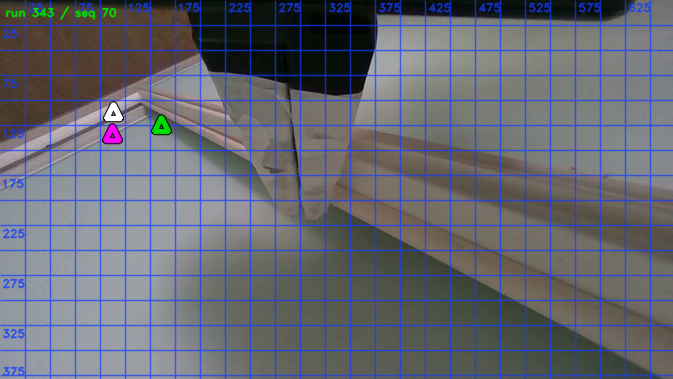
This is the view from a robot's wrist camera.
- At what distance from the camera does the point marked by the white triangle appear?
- roughly 23.4 inches
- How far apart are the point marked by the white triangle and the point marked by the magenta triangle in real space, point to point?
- roughly 1.6 inches
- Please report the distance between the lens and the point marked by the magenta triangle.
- roughly 23.2 inches
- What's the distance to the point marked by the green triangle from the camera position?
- roughly 21.9 inches
